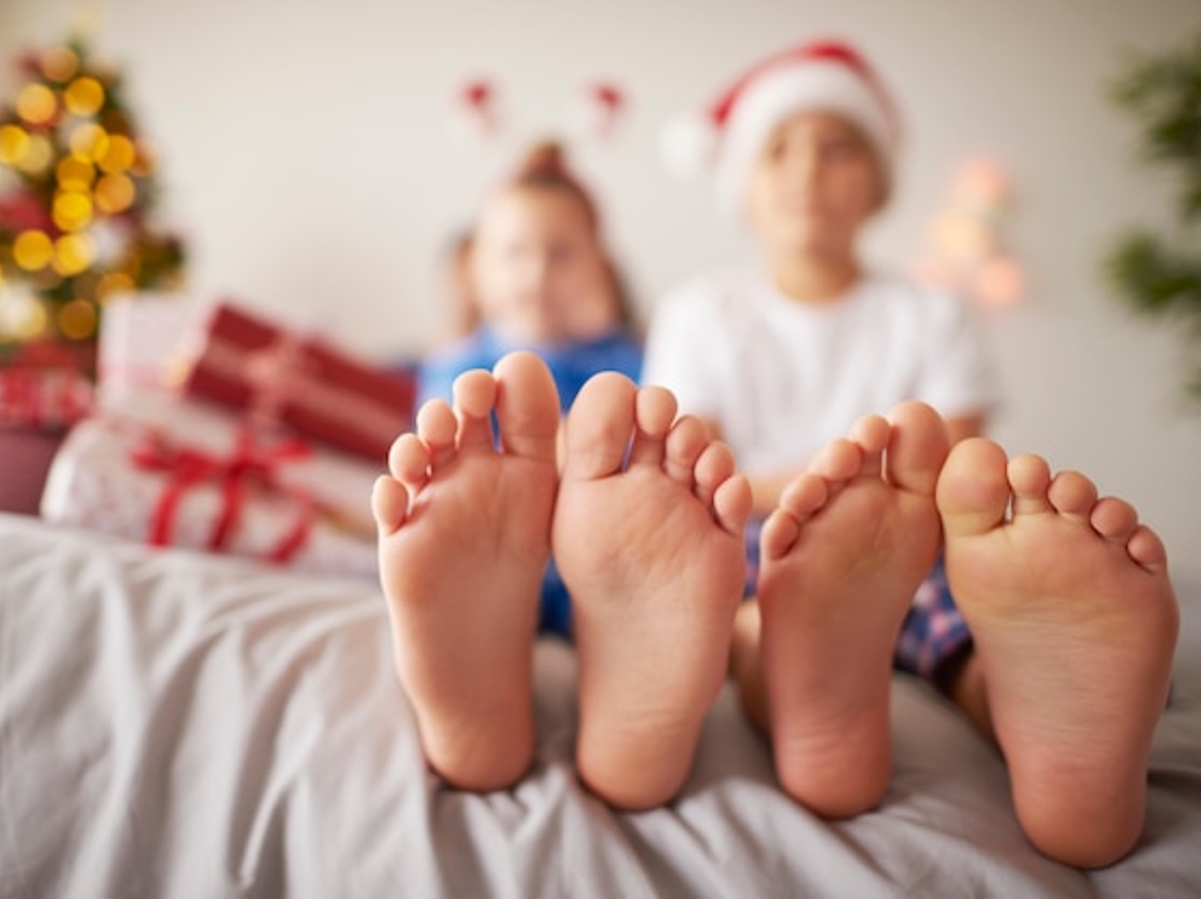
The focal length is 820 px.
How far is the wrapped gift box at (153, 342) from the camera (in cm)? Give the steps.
Endpoints: (100, 329), (202, 329)
Actual size ≈ 17.9 cm
Apparent size = 202 - 100 = 102 px
Depth = focal length · actual size / apparent size = 820 · 17.9 / 102 = 143.9 cm
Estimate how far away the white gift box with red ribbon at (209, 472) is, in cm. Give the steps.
Endpoints: (51, 466), (374, 540)
Actual size ≈ 37.1 cm
Apparent size = √((374 - 51)² + (540 - 466)²) = 331 px
Depth = focal length · actual size / apparent size = 820 · 37.1 / 331 = 91.9 cm
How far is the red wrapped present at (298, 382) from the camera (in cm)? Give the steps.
Endpoints: (198, 342), (411, 425)
Actual size ≈ 33.8 cm
Apparent size = √((411 - 198)² + (425 - 342)²) = 229 px
Depth = focal length · actual size / apparent size = 820 · 33.8 / 229 = 121.0 cm
